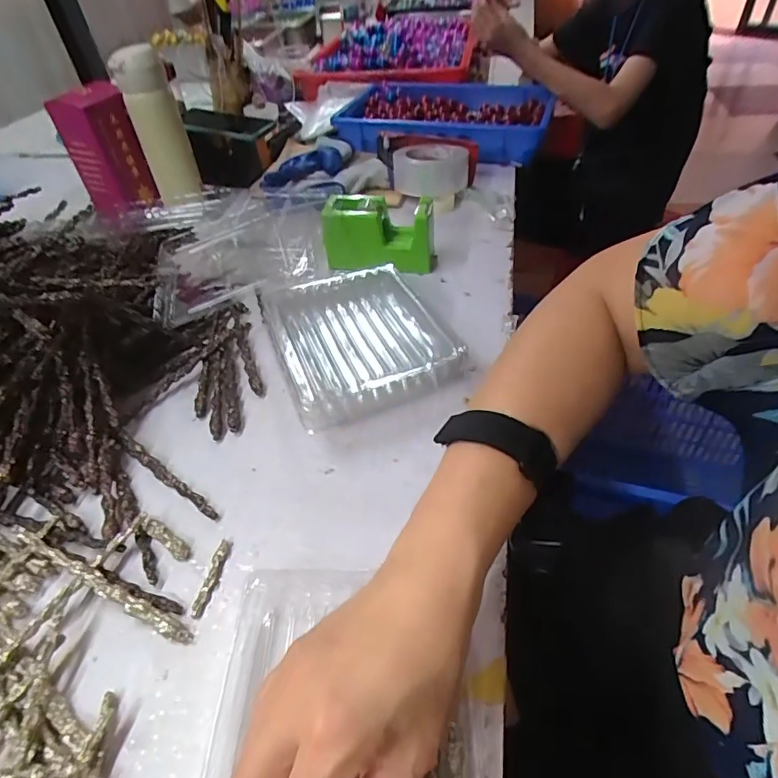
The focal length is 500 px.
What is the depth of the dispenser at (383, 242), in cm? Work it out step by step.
Opposite edges: (322, 234), (434, 234)
Actual size: about 13.7 cm
Size in pixels = 434 - 322 = 112 px
Distance from the camera = focal length * actual size / size in pixels = 500 * 13.7 / 112 = 61.2 cm
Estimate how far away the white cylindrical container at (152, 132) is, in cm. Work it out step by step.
Opposite edges: (125, 46), (189, 201)
Actual size: about 22.3 cm
Size in pixels = sqrt((189 - 125)^2 + (201 - 46)^2) = 168 px
Distance from the camera = focal length * actual size / size in pixels = 500 * 22.3 / 168 = 66.4 cm
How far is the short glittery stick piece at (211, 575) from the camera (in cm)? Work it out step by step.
Opposite edges: (228, 540), (194, 619)
Actual size: about 6.0 cm
Size in pixels = sqrt((228 - 194)^2 + (619 - 540)^2) = 86 px
Distance from the camera = focal length * actual size / size in pixels = 500 * 6.0 / 86 = 34.9 cm
